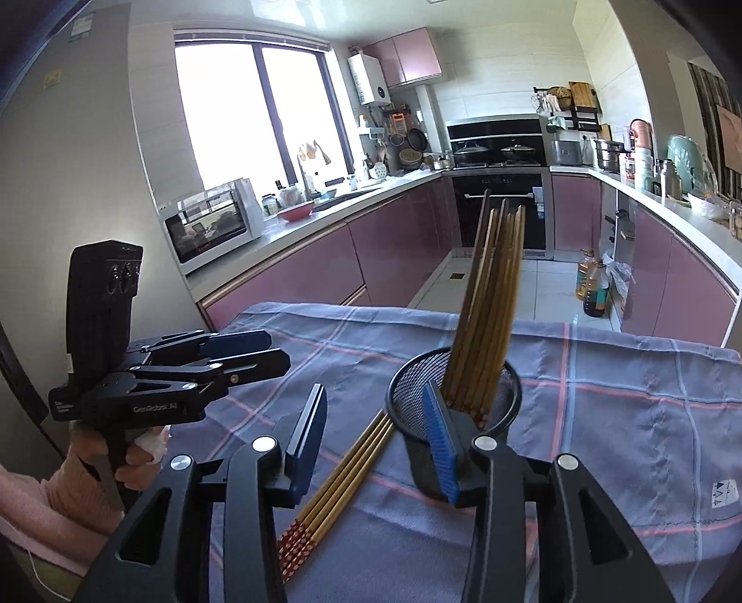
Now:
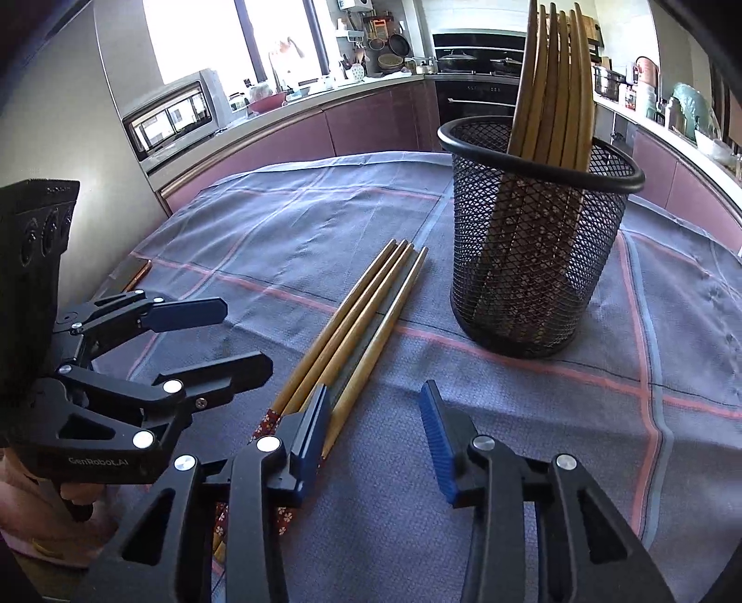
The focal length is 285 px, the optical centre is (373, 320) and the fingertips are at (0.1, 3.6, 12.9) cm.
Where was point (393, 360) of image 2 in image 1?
[366, 497]
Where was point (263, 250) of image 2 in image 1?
[292, 402]
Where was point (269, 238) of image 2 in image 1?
[297, 391]
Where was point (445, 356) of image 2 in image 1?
[398, 498]
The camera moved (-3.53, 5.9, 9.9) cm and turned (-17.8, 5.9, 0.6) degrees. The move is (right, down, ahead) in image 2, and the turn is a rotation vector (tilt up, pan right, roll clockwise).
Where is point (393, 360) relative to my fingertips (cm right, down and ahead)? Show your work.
Same point in image 1: (366, 497)
Lens distortion: noticeable, but triangulation still works here
With the camera's turn undone = (366, 497) rotated by (17.8, -5.9, -0.6) degrees = (340, 392)
Disparity in x = 340 − 393 = -53 px
Pixels from centre = 340 − 373 = -33 px
Depth = (focal length × move right − pixels from centre × move ahead) / disparity = (285 × (-3.53) − (-33) × 9.9) / (-53) = (-1006.05 − (-326.7)) / (-53) = -679.35 / (-53) = 12.8 cm
Right of the camera = (x − centre x) × depth / focal length = (393 − 373) × 12.8 / 285 = 0.9 cm
Down from the camera = (y − centre y) × depth / focal length = (360 − 320) × 12.8 / 285 = 1.8 cm
From the fingertips = (right, down, depth) − fingertips = (0.9, 1.8, 12.8) − (0.1, 3.6, 12.9) = (0.8, -1.8, -0.1) cm
Would closing now pinch that exact spot? maybe
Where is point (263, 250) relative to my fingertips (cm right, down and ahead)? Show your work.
Same point in image 1: (292, 402)
Lens distortion: too large to triangulate
Depth by eye ≈ 22.8 cm
Right of the camera ≈ -9.5 cm
Down from the camera ≈ -6.1 cm
From the fingertips = (right, down, depth) − fingertips = (-9.5, -6.1, 22.8) − (0.1, 3.6, 12.9) = (-9.6, -9.7, 9.9) cm
Would closing now pinch that exact spot? no
